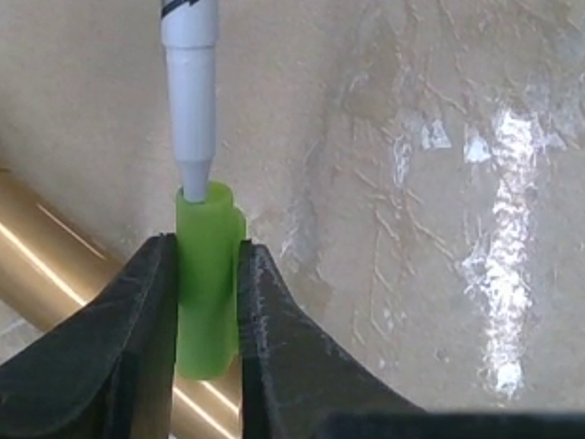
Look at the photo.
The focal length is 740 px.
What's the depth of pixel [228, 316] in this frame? 15.1 cm.
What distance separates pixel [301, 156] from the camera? 26.5 cm.
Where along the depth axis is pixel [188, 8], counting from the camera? 11.9 cm.
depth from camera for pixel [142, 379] 9.5 cm.
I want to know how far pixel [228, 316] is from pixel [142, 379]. 5.6 cm.
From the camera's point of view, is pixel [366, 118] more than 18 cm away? Yes.
